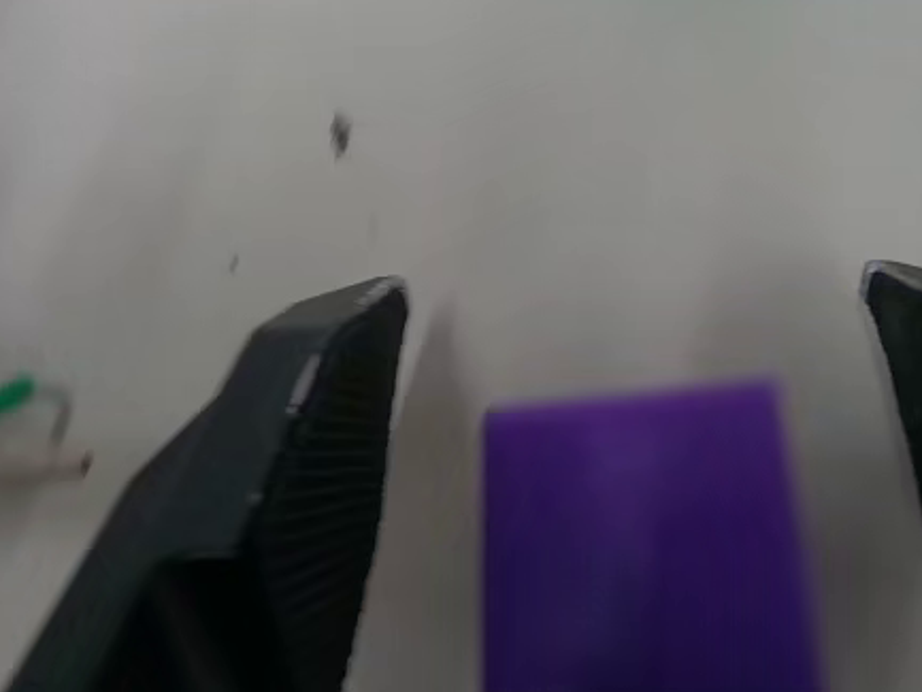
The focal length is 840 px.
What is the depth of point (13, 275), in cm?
13.4
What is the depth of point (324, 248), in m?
0.124
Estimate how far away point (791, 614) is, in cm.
7.3
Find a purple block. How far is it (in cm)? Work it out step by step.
Location: (648, 552)
Opposite edges: (485, 558), (802, 551)
Size in pixels = sqrt((802 - 485)**2 + (558 - 551)**2) = 317 px
Physical size ~ 3.0 cm
Distance from the camera = focal length * physical size / size in pixels = 840 * 3.0 / 317 = 7.9 cm
